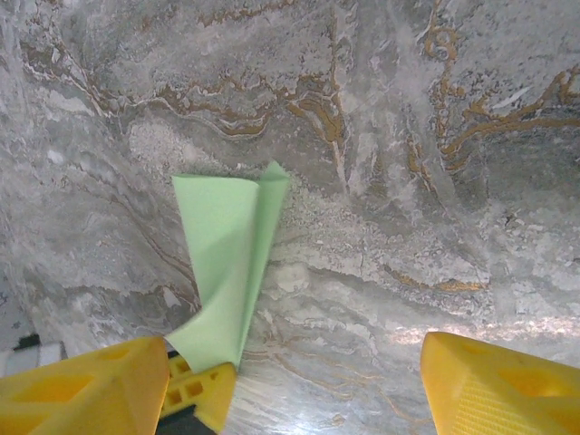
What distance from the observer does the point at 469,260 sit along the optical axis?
5.06 inches

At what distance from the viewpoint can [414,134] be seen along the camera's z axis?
126 mm

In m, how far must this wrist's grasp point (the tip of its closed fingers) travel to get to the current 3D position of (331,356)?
0.10

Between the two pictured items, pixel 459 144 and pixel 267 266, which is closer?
pixel 459 144

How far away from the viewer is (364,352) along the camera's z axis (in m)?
0.17

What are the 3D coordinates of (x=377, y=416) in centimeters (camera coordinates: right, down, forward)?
(4.5, 10.3, 18.2)

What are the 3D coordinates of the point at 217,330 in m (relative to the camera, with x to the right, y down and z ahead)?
(-0.046, 0.070, 0.221)

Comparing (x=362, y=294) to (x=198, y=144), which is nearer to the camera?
(x=362, y=294)

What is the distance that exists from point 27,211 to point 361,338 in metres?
0.45

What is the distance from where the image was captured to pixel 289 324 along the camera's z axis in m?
0.20

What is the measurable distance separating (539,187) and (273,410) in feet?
0.70

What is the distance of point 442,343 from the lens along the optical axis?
82 millimetres

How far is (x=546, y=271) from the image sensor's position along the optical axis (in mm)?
115

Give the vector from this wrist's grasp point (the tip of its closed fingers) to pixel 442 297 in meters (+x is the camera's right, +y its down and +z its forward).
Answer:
(0.059, -0.004, 0.046)

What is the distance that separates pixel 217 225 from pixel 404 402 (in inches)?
5.27

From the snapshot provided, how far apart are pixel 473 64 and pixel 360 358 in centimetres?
13.8

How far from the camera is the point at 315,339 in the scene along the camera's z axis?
7.53 inches

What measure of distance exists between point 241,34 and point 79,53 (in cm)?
15.7

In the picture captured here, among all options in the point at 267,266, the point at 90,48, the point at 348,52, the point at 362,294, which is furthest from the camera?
the point at 90,48

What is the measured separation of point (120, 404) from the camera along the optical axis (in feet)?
0.23

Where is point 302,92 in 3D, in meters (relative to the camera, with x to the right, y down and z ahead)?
(0.005, -0.053, 0.149)

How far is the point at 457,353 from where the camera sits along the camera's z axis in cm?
7.6

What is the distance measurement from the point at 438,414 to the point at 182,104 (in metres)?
0.18

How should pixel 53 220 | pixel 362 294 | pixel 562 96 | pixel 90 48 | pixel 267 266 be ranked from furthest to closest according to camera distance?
1. pixel 53 220
2. pixel 90 48
3. pixel 267 266
4. pixel 362 294
5. pixel 562 96

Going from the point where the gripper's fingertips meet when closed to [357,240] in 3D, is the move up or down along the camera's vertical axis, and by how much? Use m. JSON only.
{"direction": "up", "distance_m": 0.025}

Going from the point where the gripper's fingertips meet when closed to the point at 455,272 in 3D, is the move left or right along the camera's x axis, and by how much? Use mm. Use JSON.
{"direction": "right", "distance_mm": 61}

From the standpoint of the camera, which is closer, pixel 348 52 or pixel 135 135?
pixel 348 52
